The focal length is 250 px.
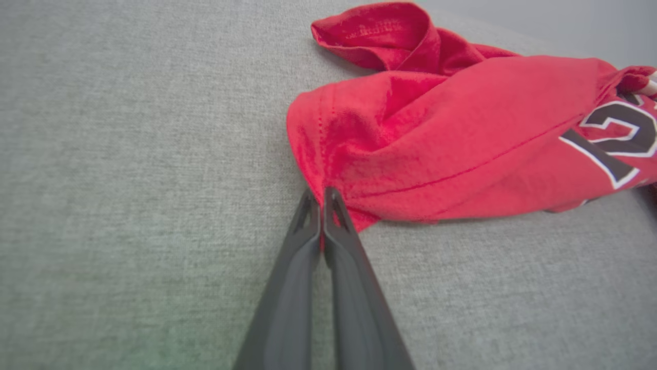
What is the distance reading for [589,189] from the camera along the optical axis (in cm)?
12.4

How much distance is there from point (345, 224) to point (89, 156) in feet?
0.357

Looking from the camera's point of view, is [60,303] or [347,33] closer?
[60,303]

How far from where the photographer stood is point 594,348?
0.109m

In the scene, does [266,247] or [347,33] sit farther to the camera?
[347,33]

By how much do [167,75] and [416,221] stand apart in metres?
0.146

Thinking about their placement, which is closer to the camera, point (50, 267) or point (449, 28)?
point (50, 267)

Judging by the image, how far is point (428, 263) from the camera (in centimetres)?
11.0

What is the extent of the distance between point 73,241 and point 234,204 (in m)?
0.056

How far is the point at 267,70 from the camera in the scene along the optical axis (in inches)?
5.79

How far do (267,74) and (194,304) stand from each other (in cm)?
12.0

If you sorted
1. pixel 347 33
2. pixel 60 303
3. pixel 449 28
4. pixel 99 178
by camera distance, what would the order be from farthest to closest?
1. pixel 449 28
2. pixel 347 33
3. pixel 99 178
4. pixel 60 303

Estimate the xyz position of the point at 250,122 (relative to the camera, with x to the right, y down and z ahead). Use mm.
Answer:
(-38, -28, 125)

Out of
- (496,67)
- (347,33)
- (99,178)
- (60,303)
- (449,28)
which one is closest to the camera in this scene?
(60,303)

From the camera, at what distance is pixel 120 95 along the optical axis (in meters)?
0.118

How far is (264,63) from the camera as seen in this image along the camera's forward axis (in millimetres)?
149

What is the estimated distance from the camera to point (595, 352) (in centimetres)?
10.8

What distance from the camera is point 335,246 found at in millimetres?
75

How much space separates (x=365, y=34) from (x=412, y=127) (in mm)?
75

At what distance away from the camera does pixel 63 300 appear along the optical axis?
0.255 feet

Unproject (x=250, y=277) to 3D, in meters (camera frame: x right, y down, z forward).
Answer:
(-0.028, 0.036, 0.093)

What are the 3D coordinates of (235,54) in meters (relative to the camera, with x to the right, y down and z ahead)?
(-0.055, -0.074, 0.149)

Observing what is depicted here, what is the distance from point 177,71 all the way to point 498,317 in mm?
196
